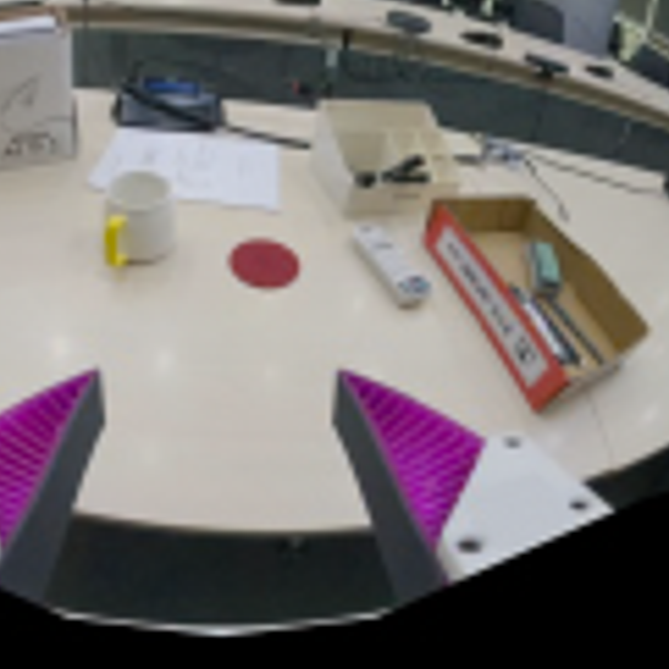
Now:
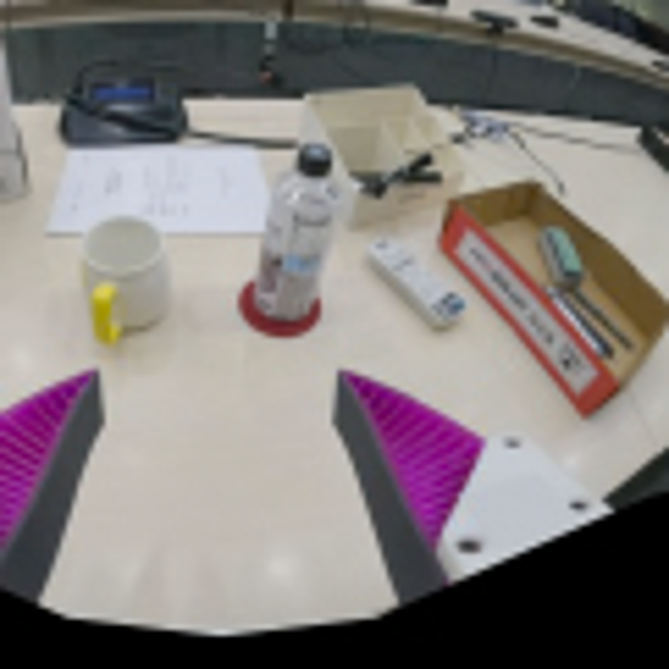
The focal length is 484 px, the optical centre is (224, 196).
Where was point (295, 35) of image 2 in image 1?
[353, 64]
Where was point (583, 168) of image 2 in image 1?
[594, 202]
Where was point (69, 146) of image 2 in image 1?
[118, 125]
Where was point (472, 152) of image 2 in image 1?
[481, 171]
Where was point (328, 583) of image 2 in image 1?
[245, 488]
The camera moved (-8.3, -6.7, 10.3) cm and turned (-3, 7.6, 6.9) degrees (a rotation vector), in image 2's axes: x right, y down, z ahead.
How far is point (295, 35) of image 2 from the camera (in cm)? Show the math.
In image 1: (353, 64)
Lens distortion: too large to triangulate
Depth ≈ 225.4 cm
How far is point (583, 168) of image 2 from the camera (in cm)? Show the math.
In image 1: (594, 202)
Lens distortion: too large to triangulate
Depth ≈ 84.8 cm
